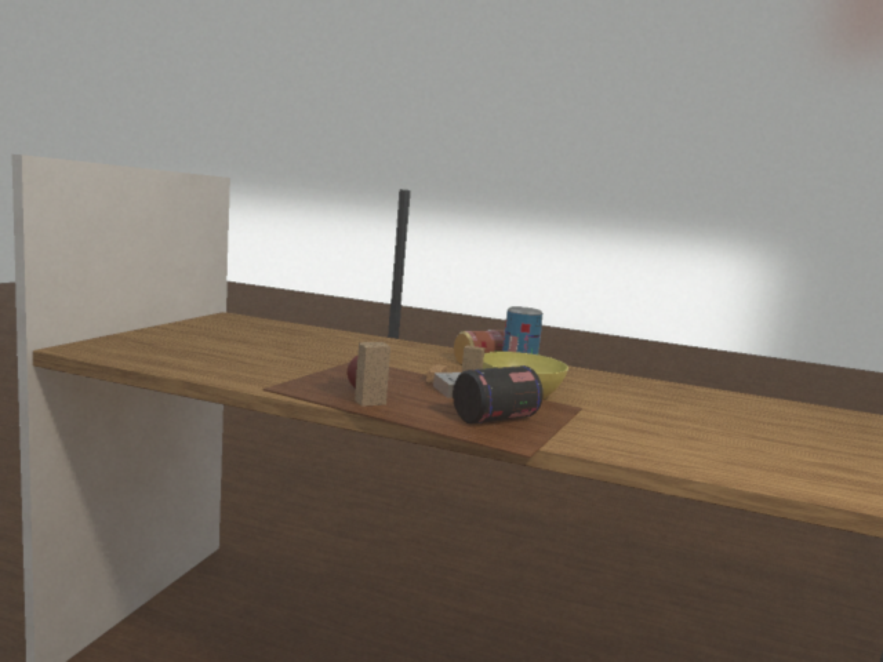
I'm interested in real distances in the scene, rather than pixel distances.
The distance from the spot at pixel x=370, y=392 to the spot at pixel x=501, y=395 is 18.9 cm.
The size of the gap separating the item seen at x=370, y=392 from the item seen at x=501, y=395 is 9.6 cm.
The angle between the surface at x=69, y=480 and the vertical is 0 degrees.
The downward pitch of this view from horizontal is 11 degrees.
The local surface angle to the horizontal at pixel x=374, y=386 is 90 degrees.
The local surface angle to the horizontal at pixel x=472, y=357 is 89 degrees.
